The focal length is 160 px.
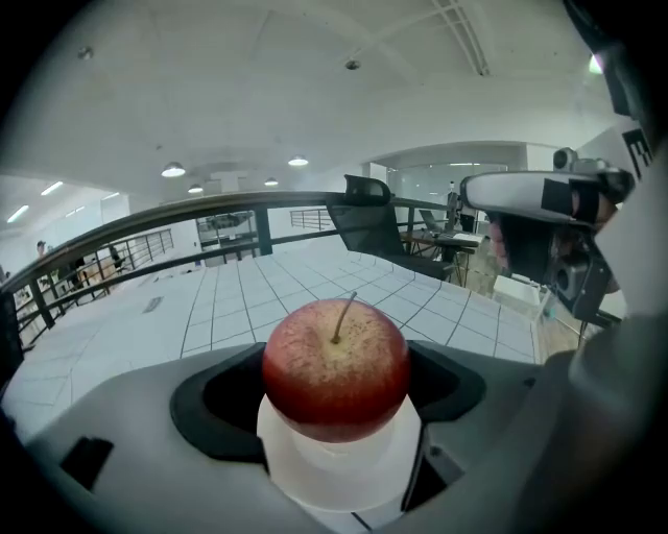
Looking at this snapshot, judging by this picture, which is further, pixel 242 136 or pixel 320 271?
pixel 242 136

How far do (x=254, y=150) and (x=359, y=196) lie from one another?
5.126m

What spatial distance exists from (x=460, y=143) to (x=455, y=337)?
130.70 inches

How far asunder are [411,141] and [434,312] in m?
3.488

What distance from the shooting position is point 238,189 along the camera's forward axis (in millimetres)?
4701

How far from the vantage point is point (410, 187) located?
422.6cm

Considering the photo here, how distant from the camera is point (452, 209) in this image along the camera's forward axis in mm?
2193

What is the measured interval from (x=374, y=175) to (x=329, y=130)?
1.779m

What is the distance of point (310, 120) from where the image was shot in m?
3.081

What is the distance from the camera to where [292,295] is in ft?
1.038

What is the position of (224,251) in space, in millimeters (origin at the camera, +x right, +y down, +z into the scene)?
(-488, -59, 611)

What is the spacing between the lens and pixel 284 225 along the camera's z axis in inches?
257.15

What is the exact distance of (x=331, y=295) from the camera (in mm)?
314

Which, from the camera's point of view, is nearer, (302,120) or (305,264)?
(305,264)

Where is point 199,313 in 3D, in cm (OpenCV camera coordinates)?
(-26.4, 9.5, 24.3)

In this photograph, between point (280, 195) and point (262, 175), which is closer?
point (280, 195)

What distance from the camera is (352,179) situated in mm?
781
